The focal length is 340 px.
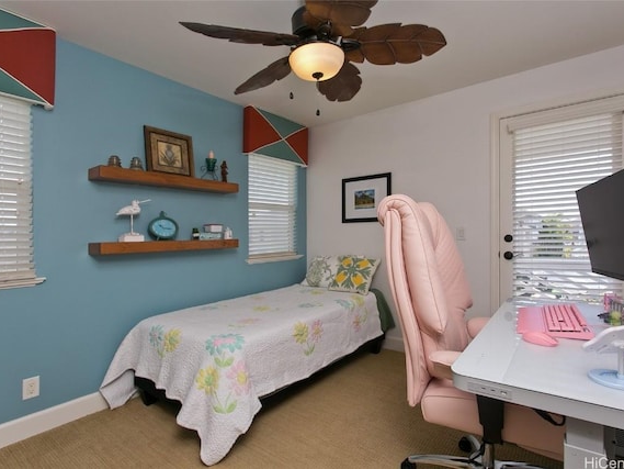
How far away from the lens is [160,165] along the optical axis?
2.61 meters

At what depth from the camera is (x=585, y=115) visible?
2351 millimetres

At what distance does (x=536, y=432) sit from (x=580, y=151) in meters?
2.16

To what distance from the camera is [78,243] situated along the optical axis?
2243mm

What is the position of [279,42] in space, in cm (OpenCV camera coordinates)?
(-15, -91, 161)

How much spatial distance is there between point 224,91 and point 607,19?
271 cm

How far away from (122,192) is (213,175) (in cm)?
77

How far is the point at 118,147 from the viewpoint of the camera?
2.44 metres

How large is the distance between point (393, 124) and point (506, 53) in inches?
45.1

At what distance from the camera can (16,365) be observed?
2.00 meters

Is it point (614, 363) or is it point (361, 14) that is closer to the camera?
point (614, 363)

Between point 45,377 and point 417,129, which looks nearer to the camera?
point 45,377

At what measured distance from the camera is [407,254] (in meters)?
1.24

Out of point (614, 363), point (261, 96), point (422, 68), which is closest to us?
point (614, 363)

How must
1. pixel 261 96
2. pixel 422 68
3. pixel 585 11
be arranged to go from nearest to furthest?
pixel 585 11 < pixel 422 68 < pixel 261 96

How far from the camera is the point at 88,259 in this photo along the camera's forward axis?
229 centimetres

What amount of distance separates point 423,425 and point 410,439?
0.59 feet

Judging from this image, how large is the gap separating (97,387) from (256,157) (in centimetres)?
230

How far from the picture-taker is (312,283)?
351 centimetres

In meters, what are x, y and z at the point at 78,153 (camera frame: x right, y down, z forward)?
(-1.51, -0.53, 2.25)

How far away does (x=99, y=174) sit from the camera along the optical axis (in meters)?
2.20

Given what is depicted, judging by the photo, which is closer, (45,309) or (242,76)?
(45,309)

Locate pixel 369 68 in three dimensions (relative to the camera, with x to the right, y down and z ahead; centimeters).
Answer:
(44, -125, 254)
